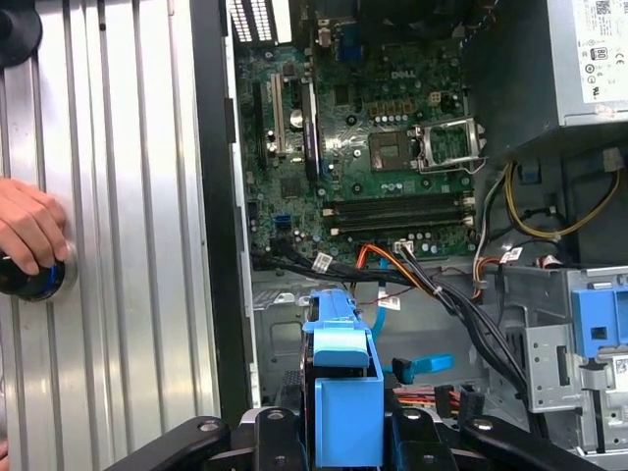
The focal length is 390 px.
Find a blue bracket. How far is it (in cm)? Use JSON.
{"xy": [347, 402], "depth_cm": 11.9}
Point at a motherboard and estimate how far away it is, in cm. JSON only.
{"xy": [337, 115], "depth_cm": 42.2}
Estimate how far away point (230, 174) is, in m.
0.265
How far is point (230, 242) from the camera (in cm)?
26.3
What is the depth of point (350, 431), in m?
0.118
